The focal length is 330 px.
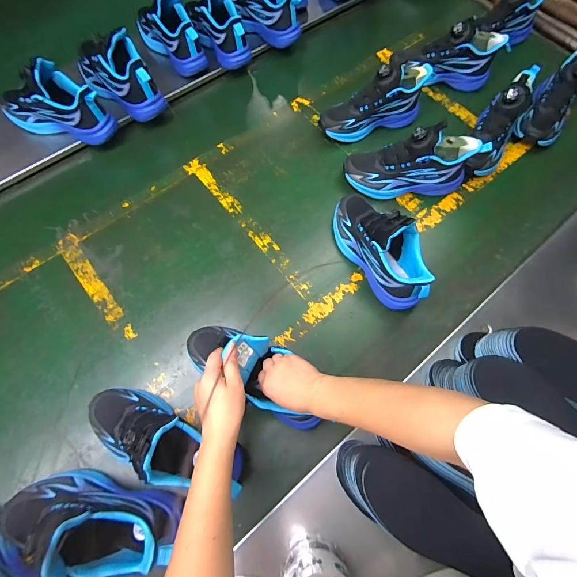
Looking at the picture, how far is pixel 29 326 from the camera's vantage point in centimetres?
56.8

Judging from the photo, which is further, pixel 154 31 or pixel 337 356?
pixel 154 31

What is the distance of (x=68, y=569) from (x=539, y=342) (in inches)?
24.15

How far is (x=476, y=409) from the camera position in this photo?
266 mm

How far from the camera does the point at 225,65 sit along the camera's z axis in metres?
0.765

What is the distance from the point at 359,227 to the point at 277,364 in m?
0.295

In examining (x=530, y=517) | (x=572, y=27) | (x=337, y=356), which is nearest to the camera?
(x=530, y=517)

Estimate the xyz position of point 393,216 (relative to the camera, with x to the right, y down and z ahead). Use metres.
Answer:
(0.165, -0.114, 0.517)

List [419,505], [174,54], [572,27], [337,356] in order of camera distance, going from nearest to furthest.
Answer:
[419,505]
[337,356]
[174,54]
[572,27]

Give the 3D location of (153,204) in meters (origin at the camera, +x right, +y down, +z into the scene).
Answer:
(-0.272, -0.170, 0.663)

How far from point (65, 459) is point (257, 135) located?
2.309 feet

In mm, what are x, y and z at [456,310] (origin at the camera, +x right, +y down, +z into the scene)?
(307, 39, 601)

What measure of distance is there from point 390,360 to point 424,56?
0.721 meters

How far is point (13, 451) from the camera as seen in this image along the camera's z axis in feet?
1.638

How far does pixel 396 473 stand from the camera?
1.298ft

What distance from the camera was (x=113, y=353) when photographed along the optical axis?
1.806 feet

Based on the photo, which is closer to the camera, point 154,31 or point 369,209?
point 369,209

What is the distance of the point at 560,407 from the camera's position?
1.241ft

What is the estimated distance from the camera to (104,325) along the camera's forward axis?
1.868ft

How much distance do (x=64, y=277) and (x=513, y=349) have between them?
2.410 ft

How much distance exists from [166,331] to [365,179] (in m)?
0.477

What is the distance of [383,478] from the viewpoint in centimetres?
39.6

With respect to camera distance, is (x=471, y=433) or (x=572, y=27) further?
(x=572, y=27)
